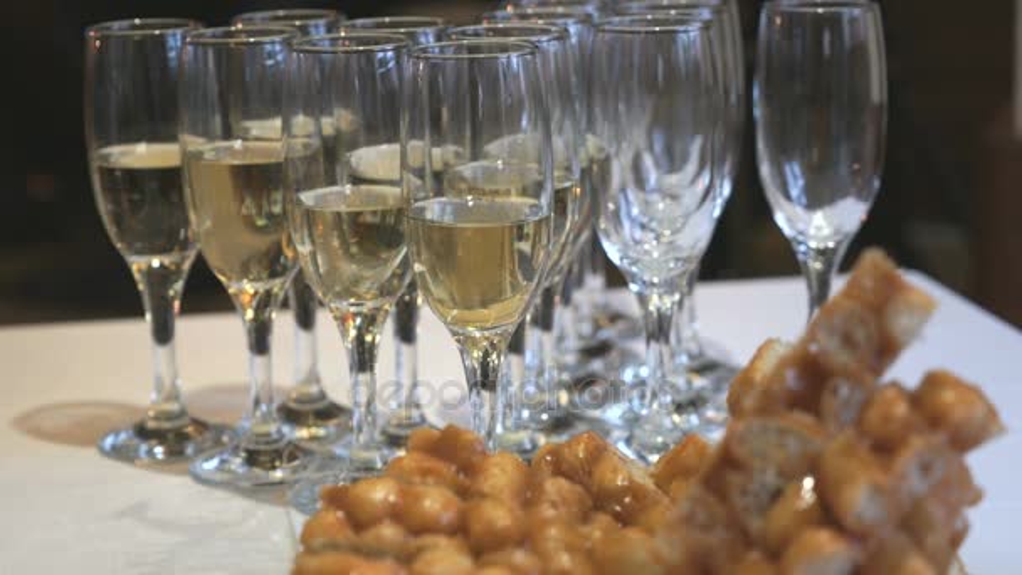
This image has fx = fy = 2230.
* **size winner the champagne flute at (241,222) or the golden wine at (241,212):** The champagne flute.
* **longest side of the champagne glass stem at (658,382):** 7.7 cm.
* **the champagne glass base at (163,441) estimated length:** 6.2 cm.
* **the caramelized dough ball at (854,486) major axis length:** 3.0 cm.
